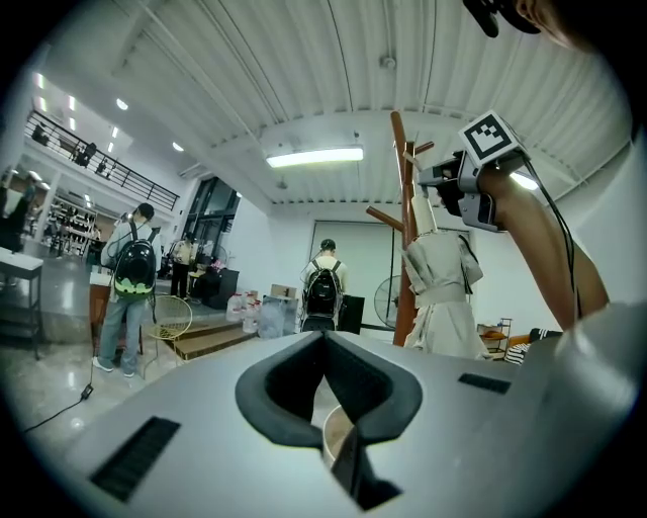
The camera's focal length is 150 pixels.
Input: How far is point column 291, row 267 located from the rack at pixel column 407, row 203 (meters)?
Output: 3.60 m
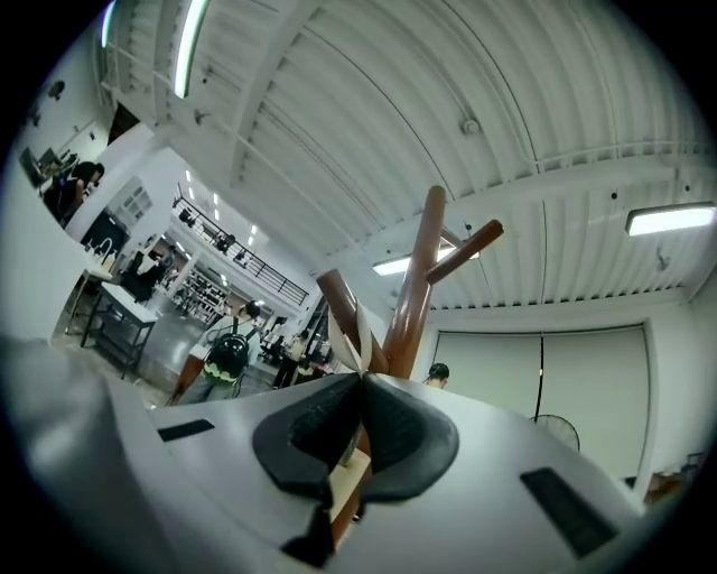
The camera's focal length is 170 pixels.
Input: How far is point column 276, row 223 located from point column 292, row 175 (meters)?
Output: 0.97 m
